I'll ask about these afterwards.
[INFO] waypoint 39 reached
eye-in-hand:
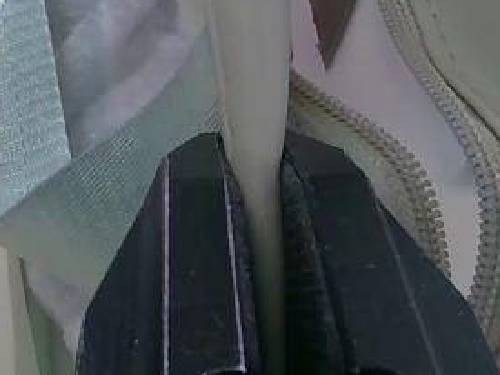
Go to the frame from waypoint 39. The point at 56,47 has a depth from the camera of 0.168 m.
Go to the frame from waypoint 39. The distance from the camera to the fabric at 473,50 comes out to 0.109 m.
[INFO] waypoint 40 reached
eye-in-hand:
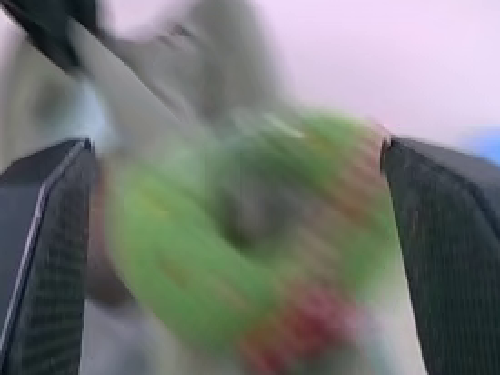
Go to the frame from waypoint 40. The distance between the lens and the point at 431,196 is 0.090 m.
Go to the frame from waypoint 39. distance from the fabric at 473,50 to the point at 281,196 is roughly 0.046 m
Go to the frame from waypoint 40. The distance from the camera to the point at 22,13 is 0.222 m.
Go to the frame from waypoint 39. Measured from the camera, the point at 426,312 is 0.065 m away.
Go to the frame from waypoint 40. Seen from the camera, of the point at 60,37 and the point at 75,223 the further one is the point at 60,37.
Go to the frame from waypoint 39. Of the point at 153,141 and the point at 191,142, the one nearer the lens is the point at 191,142.
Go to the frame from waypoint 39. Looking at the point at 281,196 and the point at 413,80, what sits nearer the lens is the point at 281,196.
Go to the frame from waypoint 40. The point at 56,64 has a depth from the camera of 0.232 m.
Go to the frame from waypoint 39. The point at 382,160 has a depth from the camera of 0.091 m.
